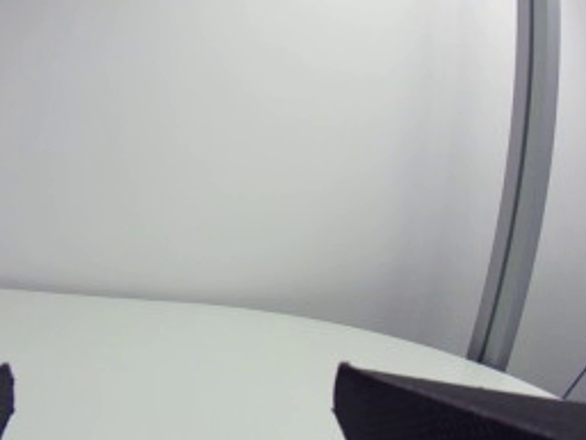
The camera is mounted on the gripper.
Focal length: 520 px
Q1. depth of the surface at (434, 306)
Answer in a sentence.
A1. That's 968 mm.

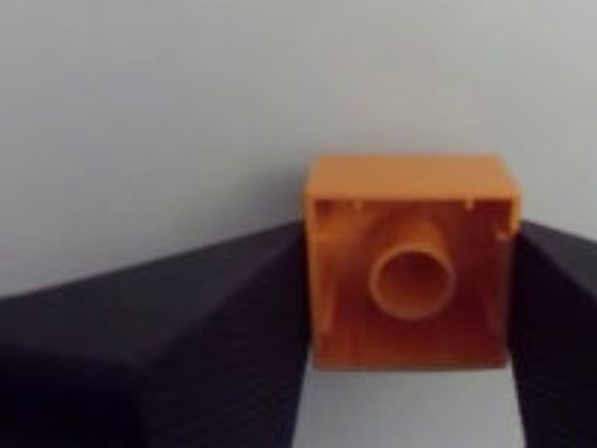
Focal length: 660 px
Q2. depth of the surface at (45, 200)
Answer in a sentence.
A2. That's 141 mm.

